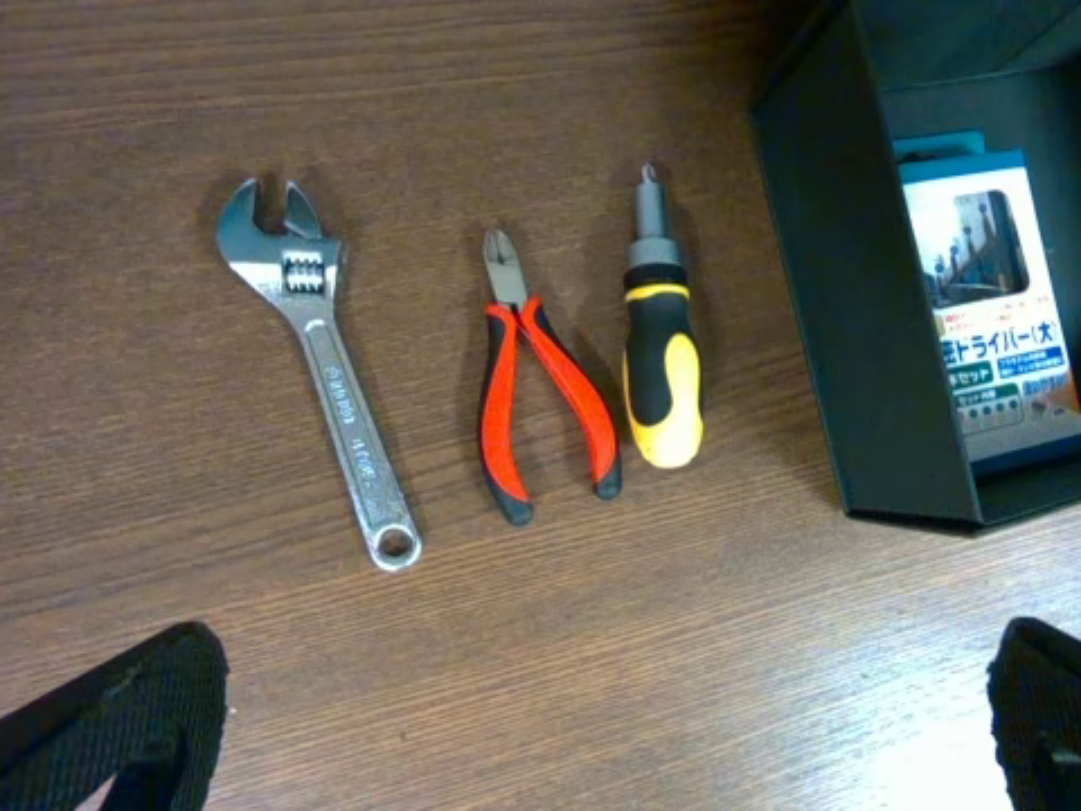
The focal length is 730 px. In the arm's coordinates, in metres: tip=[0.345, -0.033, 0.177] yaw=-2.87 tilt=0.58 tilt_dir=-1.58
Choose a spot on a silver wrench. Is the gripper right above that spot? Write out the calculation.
Silver wrench: pixel (287, 262)
Where the gripper would land: (531, 543)
Gap right in the image ≈ -0.091 m
Gap up in the image ≈ 0.100 m
Image right, in the arm's axes = (cos(yaw), sin(yaw)) = (cos(-2.87), sin(-2.87)) = (-0.963, -0.268)
Image up, in the arm's axes = (-sin(yaw), cos(yaw)) = (0.268, -0.963)
Move = gap right × image right + gap up × image up = -0.091 × (-0.963, -0.268) + 0.100 × (0.268, -0.963) = (0.114, -0.072) m
Goal = tip + move = (0.345, -0.033) + (0.114, -0.072) = (0.459, -0.105) m
Distance to move = √(0.114² + (-0.072)²) = 0.135 m
Lined up (within 0.02 m)? 0.135 ≥ 0.02, so no
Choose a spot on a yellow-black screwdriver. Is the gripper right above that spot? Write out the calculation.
Yellow-black screwdriver: pixel (660, 350)
Where the gripper would land: (531, 543)
Gap right in the image ≈ 0.043 m
Gap up in the image ≈ 0.072 m
Image right, in the arm's axes = (cos(yaw), sin(yaw)) = (cos(-2.87), sin(-2.87)) = (-0.963, -0.268)
Image up, in the arm's axes = (-sin(yaw), cos(yaw)) = (0.268, -0.963)
Move = gap right × image right + gap up × image up = 0.043 × (-0.963, -0.268) + 0.072 × (0.268, -0.963) = (-0.022, -0.081) m
Goal = tip + move = (0.345, -0.033) + (-0.022, -0.081) = (0.323, -0.114) m
Distance to move = √((-0.022)² + (-0.081)²) = 0.084 m
Lined up (within 0.02 m)? 0.084 ≥ 0.02, so no
